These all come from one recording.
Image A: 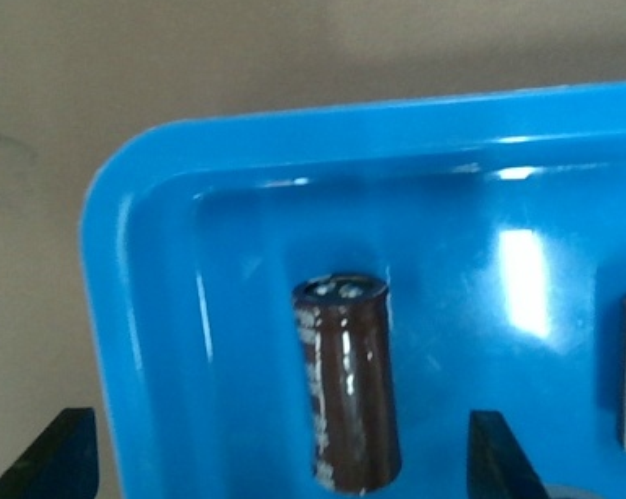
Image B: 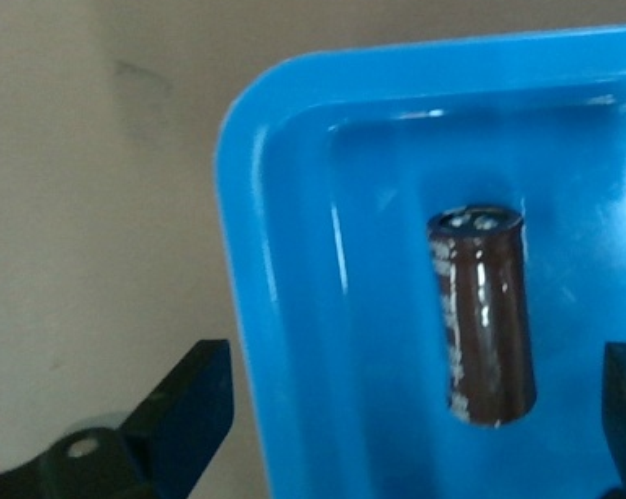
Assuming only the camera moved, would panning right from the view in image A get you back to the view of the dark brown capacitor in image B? no
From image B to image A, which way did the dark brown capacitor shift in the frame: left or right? left
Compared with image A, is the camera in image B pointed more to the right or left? left
